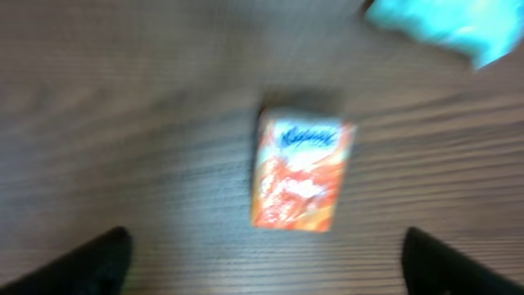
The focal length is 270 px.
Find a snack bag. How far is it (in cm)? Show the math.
Pixel: (306, 139)
Edge pixels: (256, 165), (343, 175)
Apparent size = √((343 − 256)² + (175 − 165)²) = 88 px
True size ≈ 5.1 cm
Distance = focal length × true size / apparent size = 270 × 5.1 / 88 = 15.6 cm
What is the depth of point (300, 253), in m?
0.212
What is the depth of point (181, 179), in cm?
18.1
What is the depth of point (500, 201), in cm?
20.2
